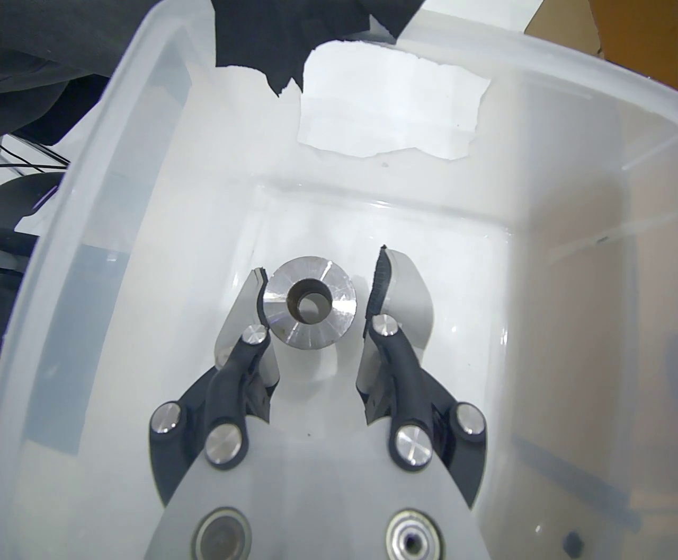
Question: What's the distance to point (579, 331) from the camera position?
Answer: ~106 millimetres

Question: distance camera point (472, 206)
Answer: ~154 millimetres

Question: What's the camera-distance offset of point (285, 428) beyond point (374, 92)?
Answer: ~45 millimetres

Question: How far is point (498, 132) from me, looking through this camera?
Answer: ~100 millimetres

